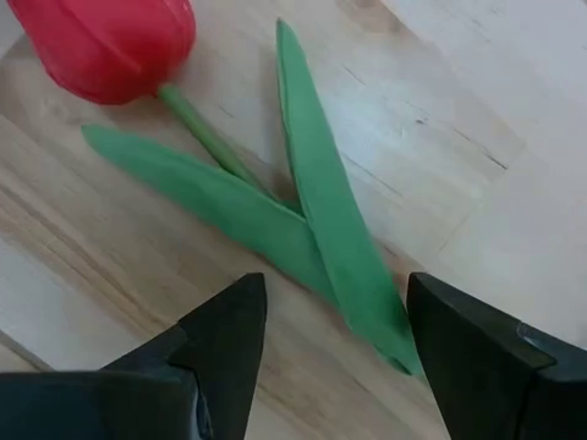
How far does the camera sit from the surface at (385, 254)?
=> About 11.6 cm.
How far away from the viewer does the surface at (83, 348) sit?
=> About 10.8 cm.
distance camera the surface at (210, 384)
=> About 6.4 cm.
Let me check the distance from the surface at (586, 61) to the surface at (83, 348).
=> About 16.9 cm.
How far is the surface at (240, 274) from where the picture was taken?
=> About 11.1 cm.
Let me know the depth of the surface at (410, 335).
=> About 10.7 cm.
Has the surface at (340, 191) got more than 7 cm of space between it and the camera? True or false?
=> True.
